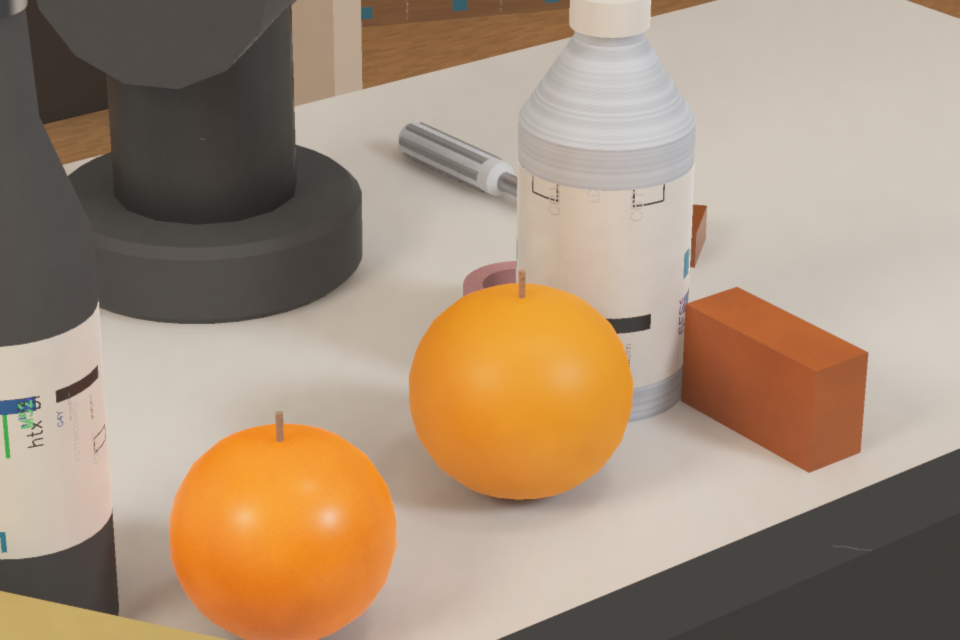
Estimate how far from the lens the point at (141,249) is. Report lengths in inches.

Looks like 40.5 inches.

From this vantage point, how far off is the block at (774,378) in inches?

It's roughly 36.6 inches from the lens.

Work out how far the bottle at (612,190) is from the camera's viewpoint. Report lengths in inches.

The camera is 36.2 inches from the bottle at (612,190).

